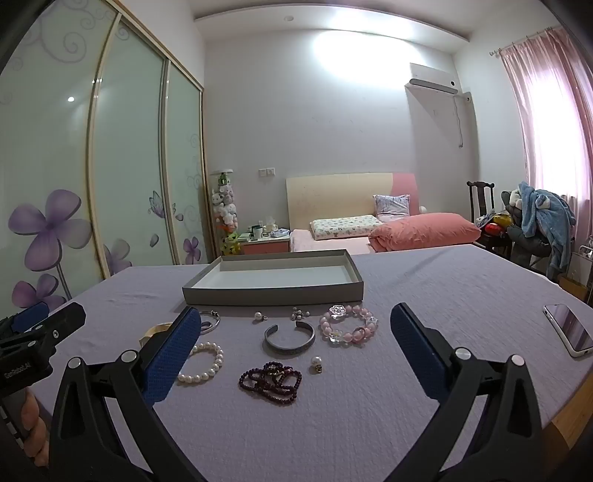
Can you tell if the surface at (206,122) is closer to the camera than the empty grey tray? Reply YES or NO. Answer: NO
